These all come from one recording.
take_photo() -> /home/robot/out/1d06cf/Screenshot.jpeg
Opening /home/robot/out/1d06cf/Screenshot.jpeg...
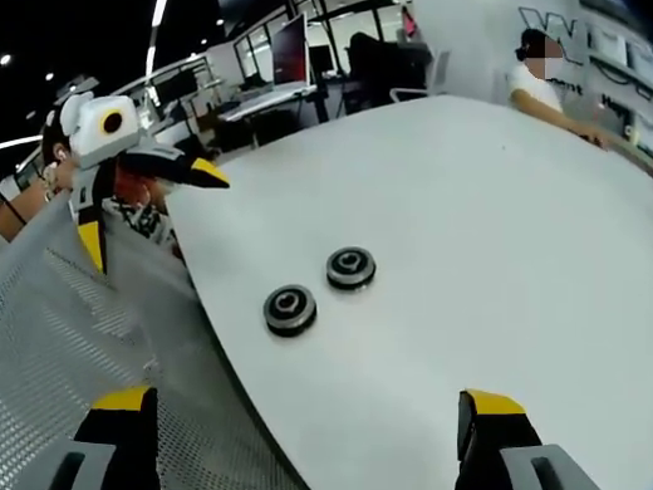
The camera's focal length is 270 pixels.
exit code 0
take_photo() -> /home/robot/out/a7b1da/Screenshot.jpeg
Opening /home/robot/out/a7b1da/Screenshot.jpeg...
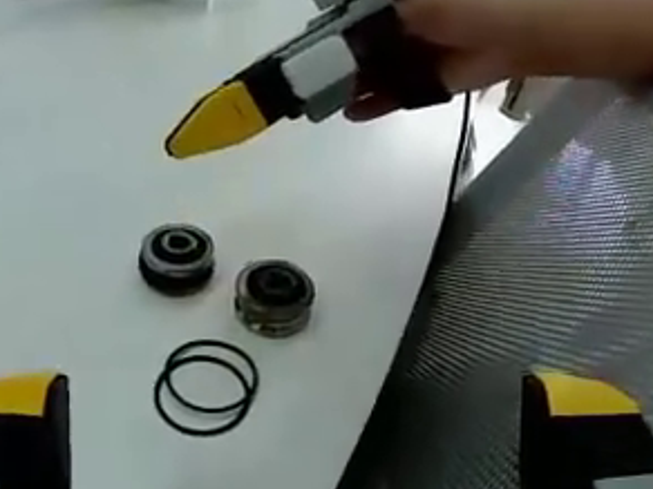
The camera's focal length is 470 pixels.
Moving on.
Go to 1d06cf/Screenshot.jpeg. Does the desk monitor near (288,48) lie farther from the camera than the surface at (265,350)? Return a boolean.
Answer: true
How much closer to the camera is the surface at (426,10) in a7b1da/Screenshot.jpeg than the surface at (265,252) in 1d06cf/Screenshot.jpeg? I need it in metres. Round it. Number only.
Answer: 0.07
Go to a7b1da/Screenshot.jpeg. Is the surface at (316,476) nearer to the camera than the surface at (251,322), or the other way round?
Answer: surface at (316,476)
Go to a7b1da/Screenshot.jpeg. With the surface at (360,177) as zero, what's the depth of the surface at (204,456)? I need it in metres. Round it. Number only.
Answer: -0.21
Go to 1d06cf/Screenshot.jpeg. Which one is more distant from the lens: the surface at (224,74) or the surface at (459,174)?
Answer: surface at (224,74)
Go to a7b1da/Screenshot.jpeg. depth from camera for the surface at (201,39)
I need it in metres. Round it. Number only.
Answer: 0.65
